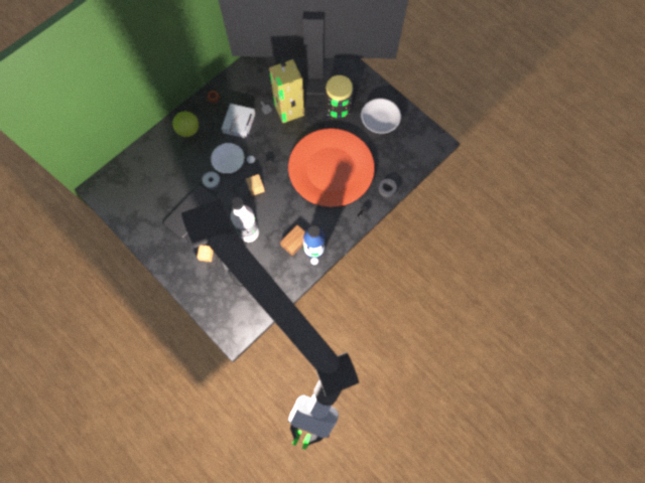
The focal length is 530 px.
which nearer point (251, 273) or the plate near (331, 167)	point (251, 273)
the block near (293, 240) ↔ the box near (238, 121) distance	1.4 feet
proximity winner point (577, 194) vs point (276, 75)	point (276, 75)
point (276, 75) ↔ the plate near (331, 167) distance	1.0 feet
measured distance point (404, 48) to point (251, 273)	7.4 feet
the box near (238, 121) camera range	5.3 feet
